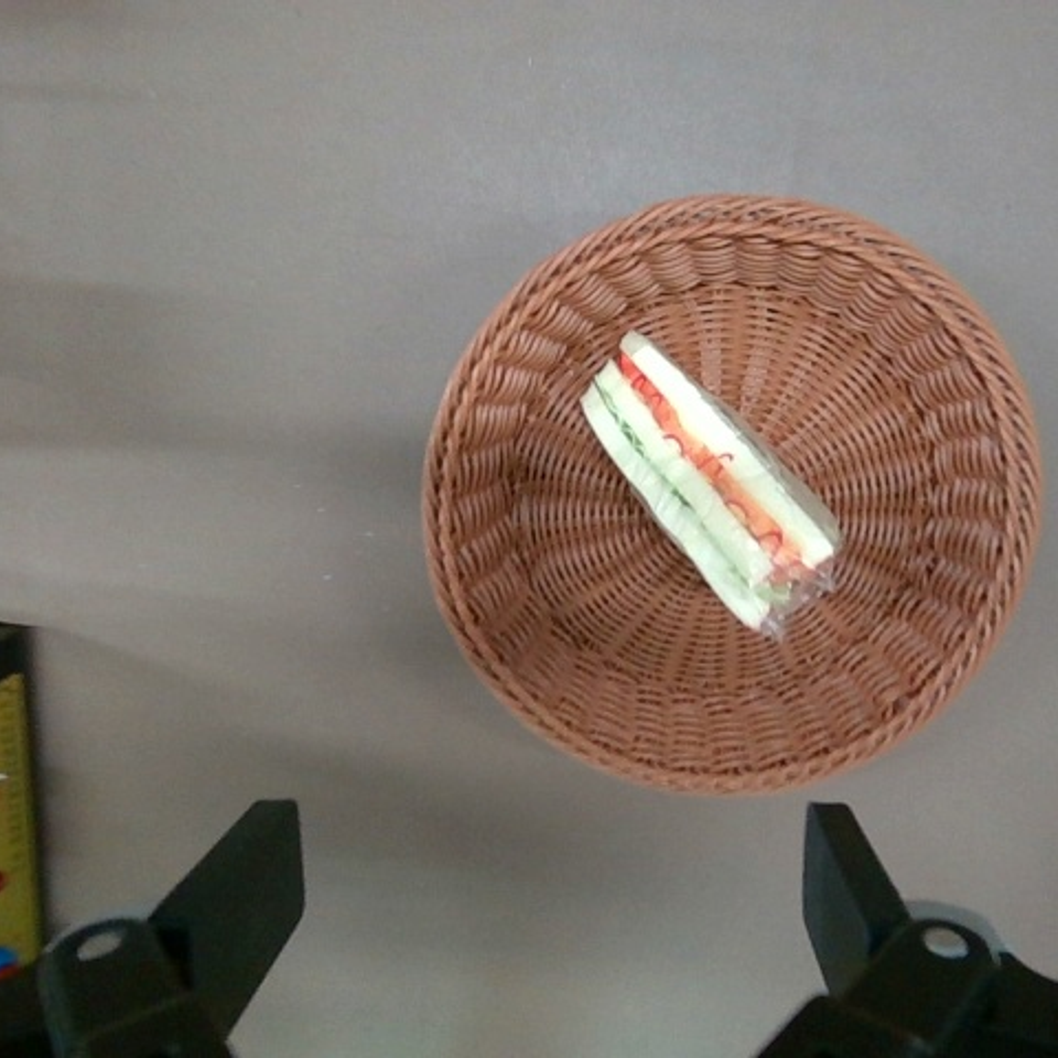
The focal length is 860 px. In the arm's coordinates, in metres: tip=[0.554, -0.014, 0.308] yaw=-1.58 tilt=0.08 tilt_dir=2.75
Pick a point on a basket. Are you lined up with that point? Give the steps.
Basket: pixel (849, 351)
Spot straight below the gripper: (612, 508)
Offset right in the image ≈ 0.119 m
Offset up in the image ≈ 0.079 m
Image right, in the arm's axes = (cos(yaw), sin(yaw)) = (cos(-1.58), sin(-1.58)) = (-0.009, -1.000)
Image up, in the arm's axes = (-sin(yaw), cos(yaw)) = (1.000, -0.009)
Move = offset right × image right + offset up × image up = 0.119 × (-0.009, -1.000) + 0.079 × (1.000, -0.009) = (0.078, -0.120) m
Goal = tip + move = (0.554, -0.014) + (0.078, -0.120) = (0.632, -0.134) m
Distance to move = √(0.078² + (-0.120)²) = 0.143 m
Lined up (within 0.02 m)? 0.143 ≥ 0.02, so no
